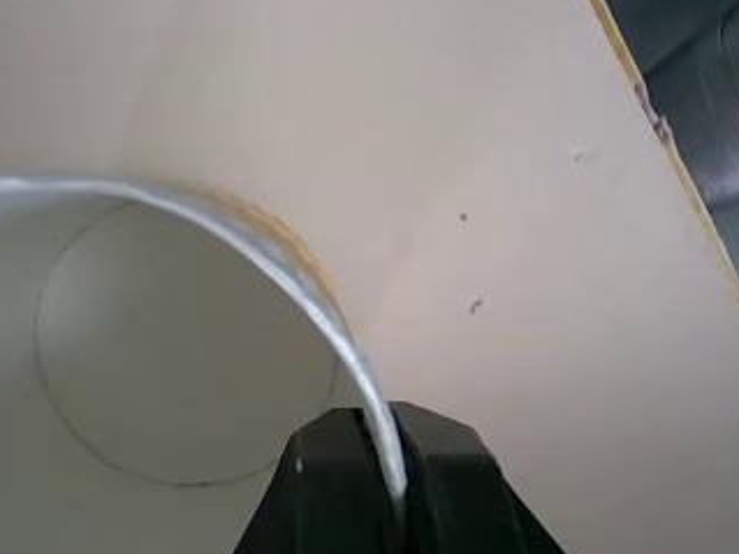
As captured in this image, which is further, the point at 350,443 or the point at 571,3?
the point at 571,3

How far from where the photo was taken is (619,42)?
0.586 ft

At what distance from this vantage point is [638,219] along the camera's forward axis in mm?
179

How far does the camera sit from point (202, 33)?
6.93 inches

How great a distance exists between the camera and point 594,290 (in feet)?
0.58

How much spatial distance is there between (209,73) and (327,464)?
0.385 ft

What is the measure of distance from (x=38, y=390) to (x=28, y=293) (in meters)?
0.02

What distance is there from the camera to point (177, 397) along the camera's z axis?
6.21 inches

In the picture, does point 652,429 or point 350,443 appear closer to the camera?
point 350,443

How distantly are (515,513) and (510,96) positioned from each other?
0.393 feet

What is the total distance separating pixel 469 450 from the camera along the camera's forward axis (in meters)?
0.08

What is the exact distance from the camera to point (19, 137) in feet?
0.57

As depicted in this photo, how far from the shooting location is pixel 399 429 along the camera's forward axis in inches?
3.16

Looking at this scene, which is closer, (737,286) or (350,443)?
(350,443)

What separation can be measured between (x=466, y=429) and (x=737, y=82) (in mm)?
359

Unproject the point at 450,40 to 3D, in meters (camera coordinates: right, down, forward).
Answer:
(0.015, -0.044, 0.178)

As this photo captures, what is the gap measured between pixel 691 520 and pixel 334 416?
4.55 inches

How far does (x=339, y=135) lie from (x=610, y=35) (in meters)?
0.05

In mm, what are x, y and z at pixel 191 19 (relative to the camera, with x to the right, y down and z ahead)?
(-34, -49, 176)

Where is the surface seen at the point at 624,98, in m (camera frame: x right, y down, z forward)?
(0.047, -0.033, 0.179)

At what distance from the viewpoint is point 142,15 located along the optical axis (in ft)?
0.58
